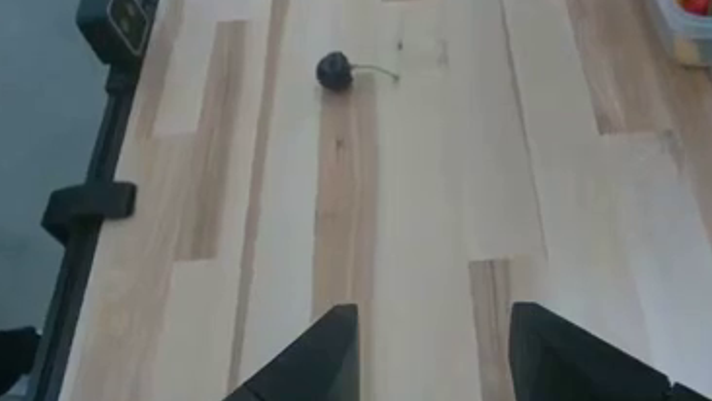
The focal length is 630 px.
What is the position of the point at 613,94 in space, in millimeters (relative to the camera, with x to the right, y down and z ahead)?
(167, -69, 406)

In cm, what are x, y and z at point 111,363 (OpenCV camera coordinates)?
(-13.8, 9.2, 36.0)

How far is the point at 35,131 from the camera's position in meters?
1.736

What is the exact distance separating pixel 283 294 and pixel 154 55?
0.789ft

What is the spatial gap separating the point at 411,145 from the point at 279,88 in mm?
111

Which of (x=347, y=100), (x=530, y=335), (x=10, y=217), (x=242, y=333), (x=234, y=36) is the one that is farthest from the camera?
(x=10, y=217)

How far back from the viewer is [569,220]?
14.23 inches

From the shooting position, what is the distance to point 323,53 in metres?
0.469

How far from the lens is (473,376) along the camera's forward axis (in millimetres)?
322

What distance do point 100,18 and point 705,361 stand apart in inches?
17.01

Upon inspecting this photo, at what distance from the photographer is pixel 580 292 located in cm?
33.7

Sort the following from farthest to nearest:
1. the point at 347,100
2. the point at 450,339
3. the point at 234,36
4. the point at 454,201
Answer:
1. the point at 234,36
2. the point at 347,100
3. the point at 454,201
4. the point at 450,339

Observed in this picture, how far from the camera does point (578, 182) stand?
37.4cm

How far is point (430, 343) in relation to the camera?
0.335 m

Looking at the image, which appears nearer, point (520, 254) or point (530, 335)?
point (530, 335)

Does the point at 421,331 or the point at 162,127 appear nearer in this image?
the point at 421,331

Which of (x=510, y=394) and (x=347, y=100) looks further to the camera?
(x=347, y=100)

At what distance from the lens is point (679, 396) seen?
0.226 ft

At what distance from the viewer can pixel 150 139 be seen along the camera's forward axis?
1.475 feet

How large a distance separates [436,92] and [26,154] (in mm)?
1562

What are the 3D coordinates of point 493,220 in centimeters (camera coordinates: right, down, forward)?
(8.1, 1.2, 37.0)

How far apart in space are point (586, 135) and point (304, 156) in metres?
0.180

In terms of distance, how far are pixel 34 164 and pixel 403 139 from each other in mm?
1525
